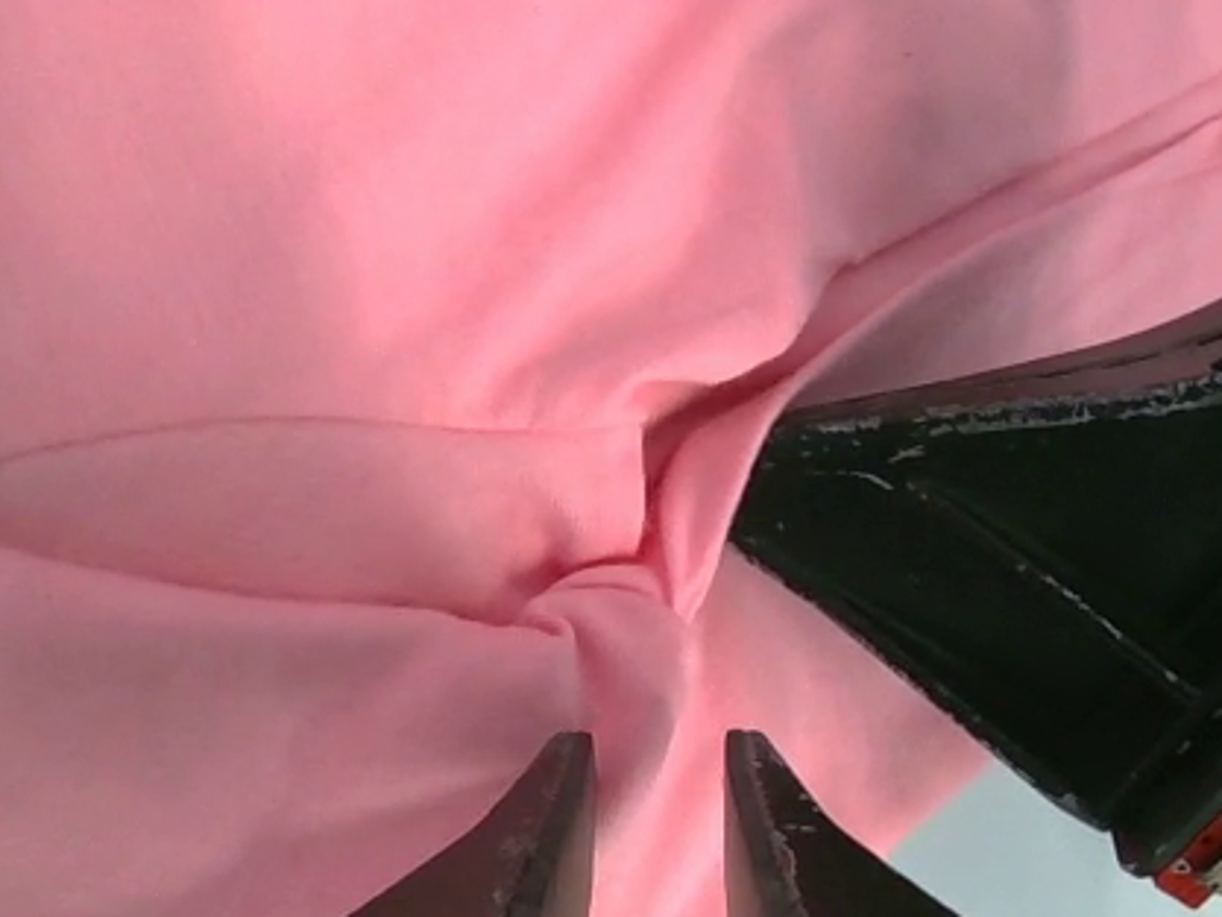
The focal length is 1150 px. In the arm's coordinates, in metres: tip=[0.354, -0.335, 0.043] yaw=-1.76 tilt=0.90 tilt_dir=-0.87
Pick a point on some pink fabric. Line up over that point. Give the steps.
Pink fabric: at (268, 329)
Where the gripper would land: (584, 730)
Offset right in the picture ≈ -0.038 m
Offset up in the picture ≈ 0.055 m
Picture right, in the arm's axes = (cos(yaw), sin(yaw)) = (cos(-1.76), sin(-1.76)) = (-0.188, -0.982)
Picture up, in the arm's axes = (-sin(yaw), cos(yaw)) = (0.982, -0.188)
Move = offset right × picture right + offset up × picture up = -0.038 × (-0.188, -0.982) + 0.055 × (0.982, -0.188) = (0.061, 0.027) m
Target = tip + move = (0.354, -0.335) + (0.061, 0.027) = (0.415, -0.308) m
Distance to move = √(0.061² + 0.027²) = 0.067 m
Lined up to begin with (within 0.02 m)? 0.067 ≥ 0.02, so no
